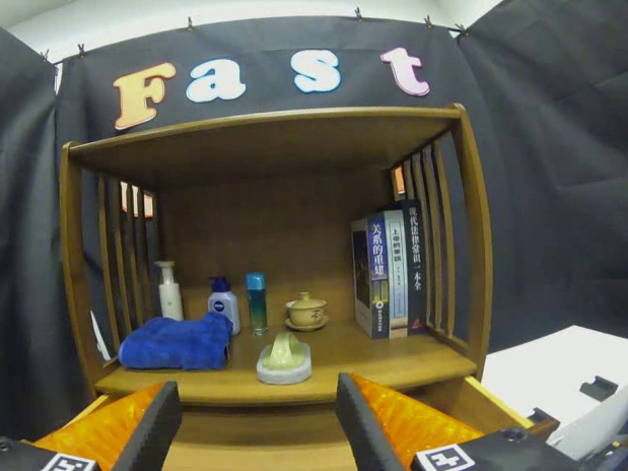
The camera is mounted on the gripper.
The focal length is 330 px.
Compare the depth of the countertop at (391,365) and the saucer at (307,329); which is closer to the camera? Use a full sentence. In the depth comparison of the countertop at (391,365) and the saucer at (307,329), the closer one is the countertop.
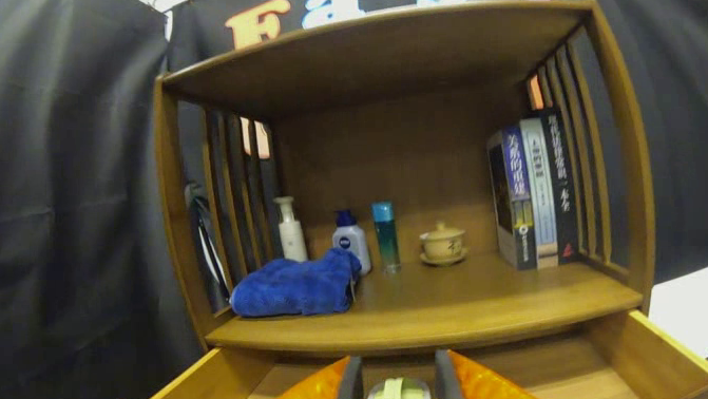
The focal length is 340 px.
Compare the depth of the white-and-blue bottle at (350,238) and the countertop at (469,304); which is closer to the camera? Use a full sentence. In the depth comparison of the white-and-blue bottle at (350,238) and the countertop at (469,304), the closer one is the countertop.
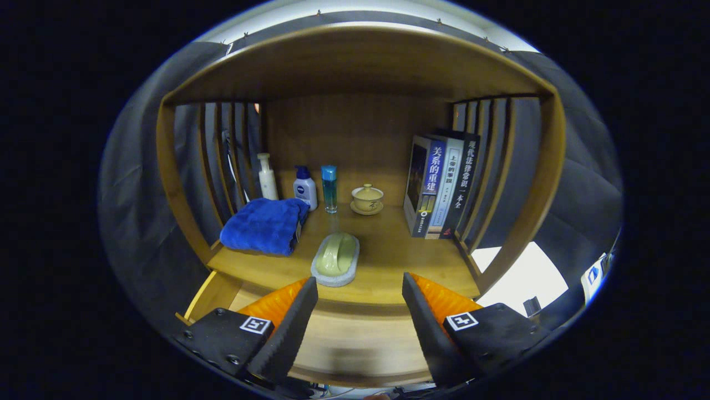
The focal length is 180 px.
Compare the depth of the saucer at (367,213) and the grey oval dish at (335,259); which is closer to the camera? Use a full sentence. In the depth comparison of the saucer at (367,213) and the grey oval dish at (335,259), the closer one is the grey oval dish.
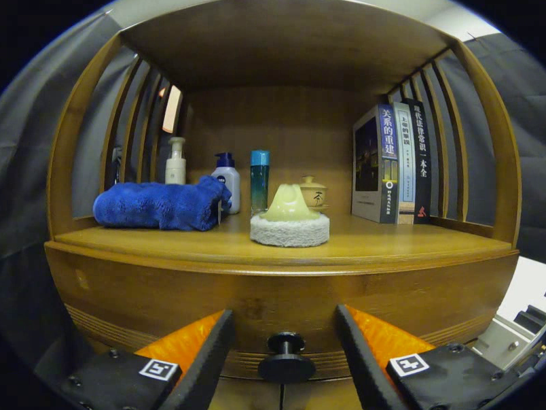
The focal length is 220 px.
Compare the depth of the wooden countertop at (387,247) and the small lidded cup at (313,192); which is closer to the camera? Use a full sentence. In the depth comparison of the wooden countertop at (387,247) and the small lidded cup at (313,192), the closer one is the wooden countertop.
